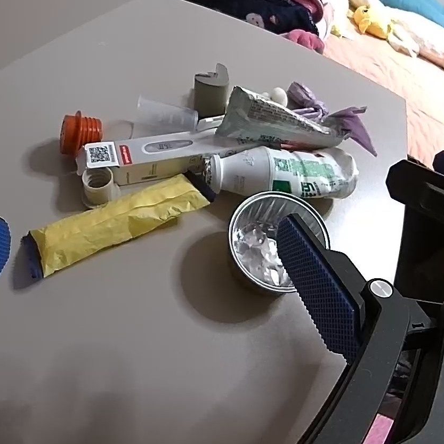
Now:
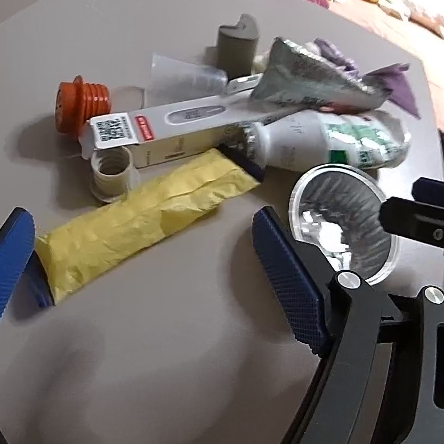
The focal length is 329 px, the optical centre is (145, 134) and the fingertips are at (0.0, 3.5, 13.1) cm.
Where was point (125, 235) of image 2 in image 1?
[100, 232]
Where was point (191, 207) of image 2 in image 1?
[152, 216]
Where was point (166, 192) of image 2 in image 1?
[134, 203]
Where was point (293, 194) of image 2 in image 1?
[235, 214]
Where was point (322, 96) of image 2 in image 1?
[277, 135]
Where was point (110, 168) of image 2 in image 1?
[96, 183]
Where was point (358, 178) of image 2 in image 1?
[301, 204]
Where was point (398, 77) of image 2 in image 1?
[354, 118]
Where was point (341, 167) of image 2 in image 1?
[283, 194]
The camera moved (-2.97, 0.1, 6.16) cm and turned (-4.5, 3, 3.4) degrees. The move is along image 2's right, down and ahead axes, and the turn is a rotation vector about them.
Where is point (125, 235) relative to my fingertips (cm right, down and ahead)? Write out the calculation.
Same point in image 1: (100, 232)
Lens distortion: small
Corrected for the turn = (100, 232) rotated by (4.5, -3, -3.4) degrees = (88, 208)
Parallax in x = 88 - 125 = -37 px
Pixels from centre = 88 - 145 = -57 px
Depth = (focal length * move right - pixels from centre * move ahead) / parallax = (329 * (-2.97) - (-57) * 6.16) / (-37) = (-977.13 - (-351.12)) / (-37) = -626.01 / (-37) = 16.9 cm
Right of the camera ~ -1.1 cm
Down from the camera ~ 5.4 cm
From the fingertips = (right, down, depth) - fingertips = (-1.1, 5.4, 16.9) - (0.0, 3.5, 13.1) = (-1.1, 1.9, 3.8) cm
Between the fingers? no
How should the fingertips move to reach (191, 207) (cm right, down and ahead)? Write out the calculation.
Same point in image 1: (152, 216)
Lens distortion: small
Corrected for the turn = (152, 216) rotated by (4.5, -3, -3.4) degrees = (139, 189)
Parallax in x = 139 - 191 = -52 px
Pixels from centre = 139 - 145 = -6 px
Depth = (focal length * move right - pixels from centre * move ahead) / parallax = (329 * (-2.97) - (-6) * 6.16) / (-52) = (-977.13 - (-36.96)) / (-52) = -940.17 / (-52) = 18.1 cm
Right of the camera = (x - centre x) * depth / focal length = (191 - 145) * 18.1 / 329 = 2.5 cm
Down from the camera = (y - centre y) * depth / focal length = (207 - 134) * 18.1 / 329 = 4.0 cm
From the fingertips = (right, down, depth) - fingertips = (2.5, 4.0, 18.1) - (0.0, 3.5, 13.1) = (2.5, 0.5, 5.0) cm
Between the fingers? no
